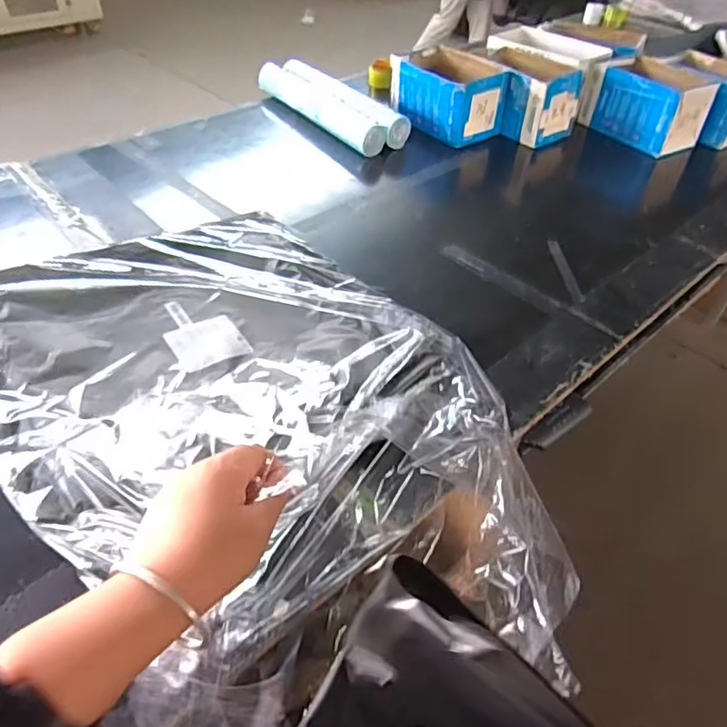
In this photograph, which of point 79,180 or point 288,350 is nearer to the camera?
point 288,350

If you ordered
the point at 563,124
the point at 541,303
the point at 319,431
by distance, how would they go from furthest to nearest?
1. the point at 563,124
2. the point at 541,303
3. the point at 319,431

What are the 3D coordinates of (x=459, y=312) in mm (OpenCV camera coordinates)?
(167, -90, 1006)

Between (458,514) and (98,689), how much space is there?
49.2 cm

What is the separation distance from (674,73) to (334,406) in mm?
1549

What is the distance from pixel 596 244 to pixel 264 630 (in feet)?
3.317

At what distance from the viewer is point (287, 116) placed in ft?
5.356

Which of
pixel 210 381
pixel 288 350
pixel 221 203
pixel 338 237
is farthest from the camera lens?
pixel 221 203

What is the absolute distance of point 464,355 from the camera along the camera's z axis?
2.605 ft

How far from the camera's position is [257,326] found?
2.887 feet

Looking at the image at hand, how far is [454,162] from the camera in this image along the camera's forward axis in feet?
4.967

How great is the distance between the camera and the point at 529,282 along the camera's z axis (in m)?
1.088

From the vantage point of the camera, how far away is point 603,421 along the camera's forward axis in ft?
6.730

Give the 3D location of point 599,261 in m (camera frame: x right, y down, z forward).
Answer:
(0.475, -0.206, 1.159)

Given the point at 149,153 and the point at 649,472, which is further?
the point at 649,472

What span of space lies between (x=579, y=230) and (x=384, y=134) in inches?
20.94

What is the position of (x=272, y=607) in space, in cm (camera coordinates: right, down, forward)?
(-9.3, 24.8, 58.7)

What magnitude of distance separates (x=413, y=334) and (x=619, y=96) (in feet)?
4.174

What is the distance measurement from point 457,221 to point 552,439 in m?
0.641

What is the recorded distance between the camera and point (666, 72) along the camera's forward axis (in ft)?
5.208

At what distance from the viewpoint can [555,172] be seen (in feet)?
5.426

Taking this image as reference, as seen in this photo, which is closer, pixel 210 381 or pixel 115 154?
pixel 210 381

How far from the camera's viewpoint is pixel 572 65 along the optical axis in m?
1.543
